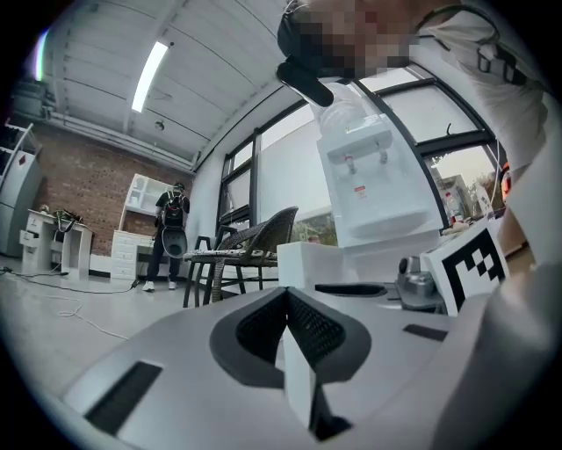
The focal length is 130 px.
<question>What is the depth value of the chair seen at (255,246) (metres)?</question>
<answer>approximately 0.42 metres</answer>
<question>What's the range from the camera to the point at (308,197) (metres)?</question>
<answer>approximately 1.26 metres</answer>
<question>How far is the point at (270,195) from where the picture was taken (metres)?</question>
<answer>approximately 1.59 metres</answer>
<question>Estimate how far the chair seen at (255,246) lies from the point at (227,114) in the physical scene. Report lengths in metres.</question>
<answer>approximately 2.72 metres</answer>
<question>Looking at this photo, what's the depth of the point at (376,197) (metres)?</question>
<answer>approximately 0.35 metres</answer>
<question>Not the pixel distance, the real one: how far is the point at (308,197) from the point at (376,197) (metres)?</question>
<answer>approximately 0.93 metres</answer>
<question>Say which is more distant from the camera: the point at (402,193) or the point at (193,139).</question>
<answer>the point at (193,139)</answer>
